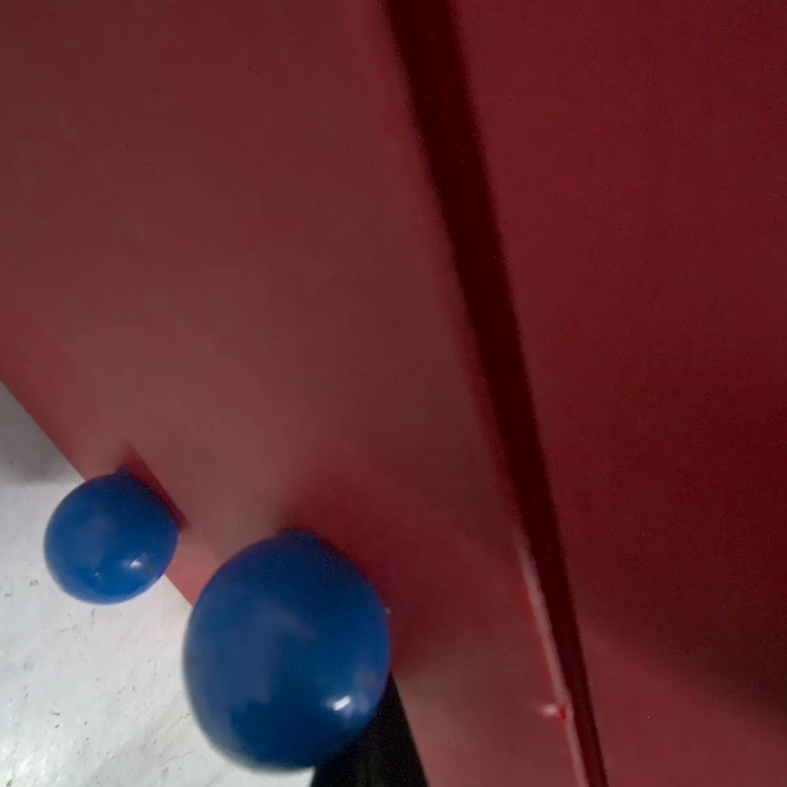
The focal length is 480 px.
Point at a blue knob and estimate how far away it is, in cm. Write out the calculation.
Pixel: (111, 534)
Edges: (73, 491), (144, 590)
Apparent size = sqrt((144 - 73)**2 + (590 - 491)**2) = 122 px
Physical size ~ 2.9 cm
Depth = focal length * physical size / apparent size = 480 * 2.9 / 122 = 11.4 cm
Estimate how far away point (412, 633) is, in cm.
7.7
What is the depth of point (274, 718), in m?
0.062
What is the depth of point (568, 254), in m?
0.033
